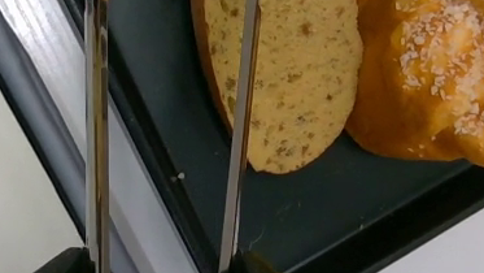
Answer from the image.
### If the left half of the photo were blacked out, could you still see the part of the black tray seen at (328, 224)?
yes

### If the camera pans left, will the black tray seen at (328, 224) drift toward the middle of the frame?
no

